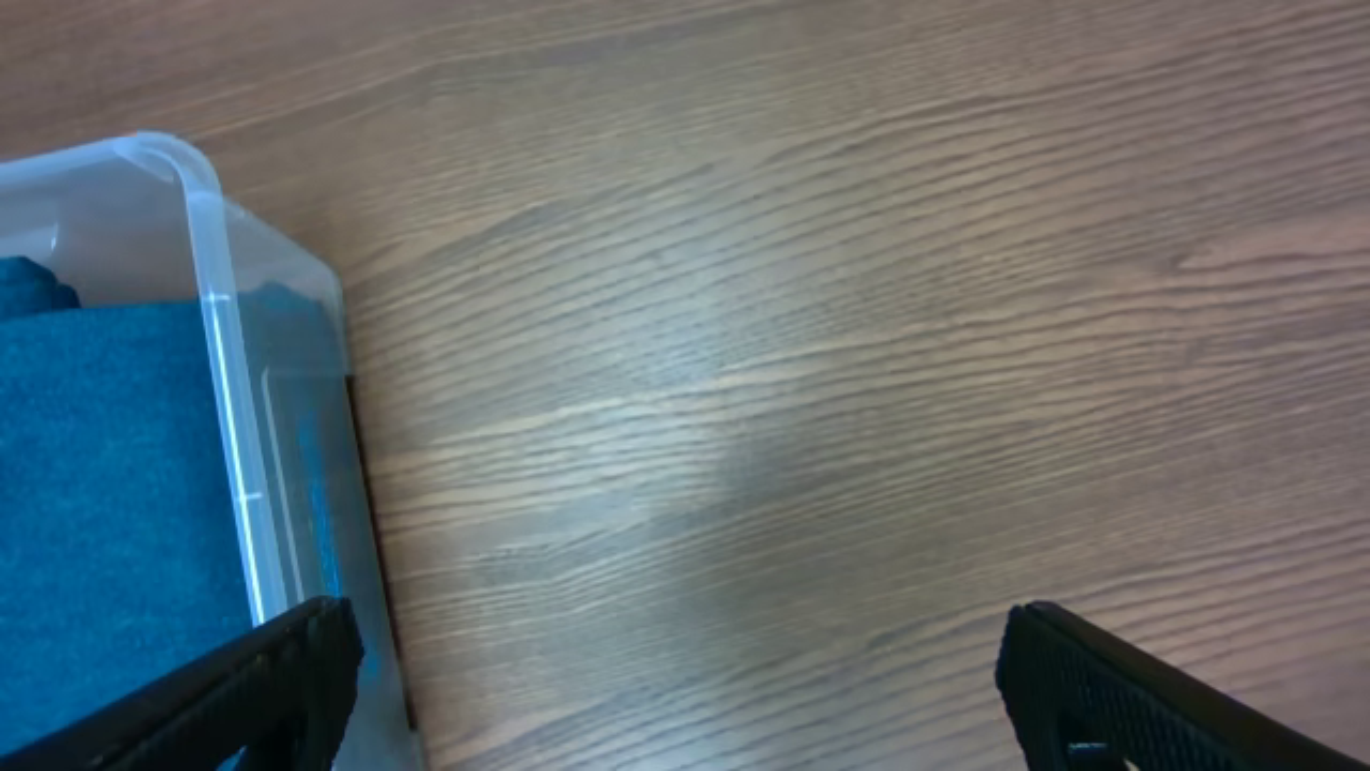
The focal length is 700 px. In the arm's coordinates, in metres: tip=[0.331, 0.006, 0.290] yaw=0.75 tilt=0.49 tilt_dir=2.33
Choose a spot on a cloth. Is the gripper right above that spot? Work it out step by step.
Cloth: pixel (108, 515)
Where the gripper would land: (685, 477)
Offset right in the image ≈ -0.263 m
Offset up in the image ≈ -0.013 m
Image right, in the arm's axes = (cos(yaw), sin(yaw)) = (cos(0.75), sin(0.75)) = (0.732, 0.682)
Image up, in the arm's axes = (-sin(yaw), cos(yaw)) = (-0.682, 0.732)
Move = offset right * image right + offset up * image up = -0.263 * (0.732, 0.682) + (-0.013) * (-0.682, 0.732) = (-0.184, -0.189) m
New position = tip + move = (0.331, 0.006) + (-0.184, -0.189) = (0.147, -0.183) m
Length of the move = sqrt((-0.184)^2 + (-0.189)^2) = 0.264 m
Lined up (within 0.02 m)? 0.264 >= 0.02, so no
